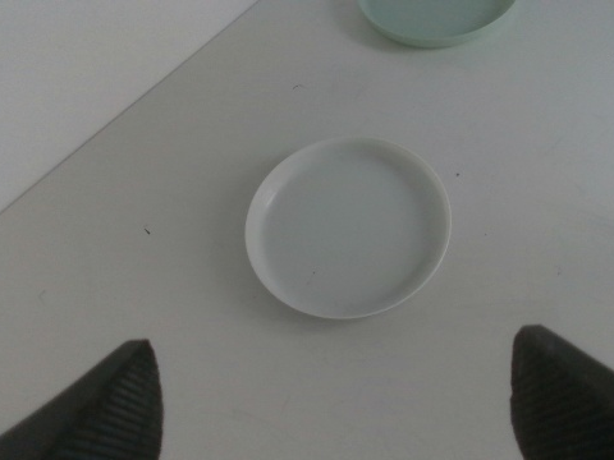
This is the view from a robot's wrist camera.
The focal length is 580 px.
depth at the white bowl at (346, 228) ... 0.549 m
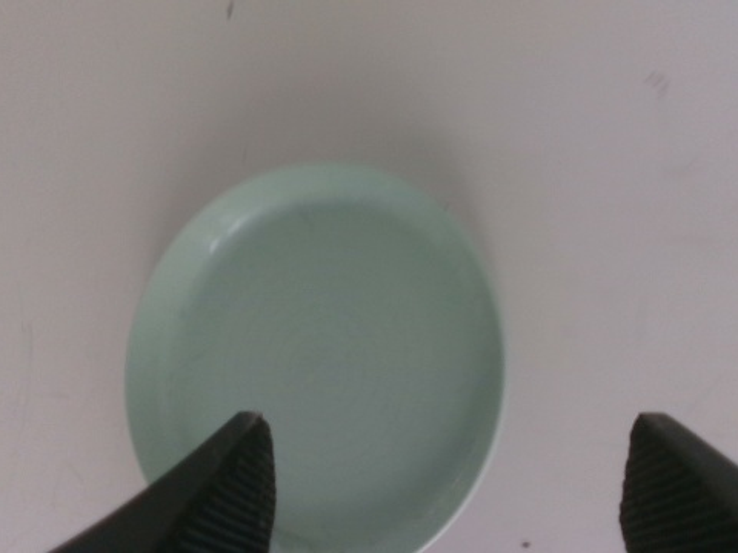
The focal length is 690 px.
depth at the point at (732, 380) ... 0.274 m
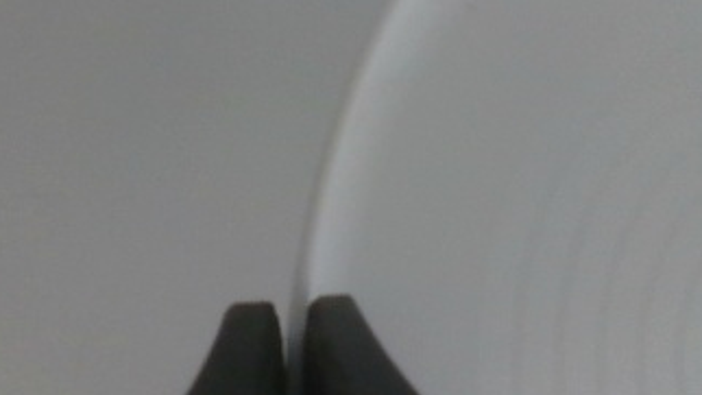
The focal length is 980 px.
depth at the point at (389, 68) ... 0.139 m
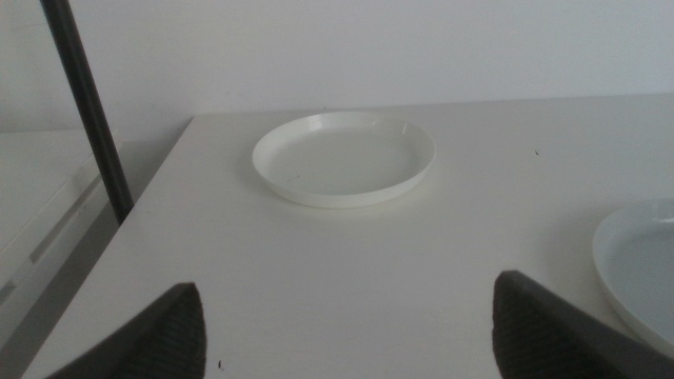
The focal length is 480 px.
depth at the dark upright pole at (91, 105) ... 0.401 m
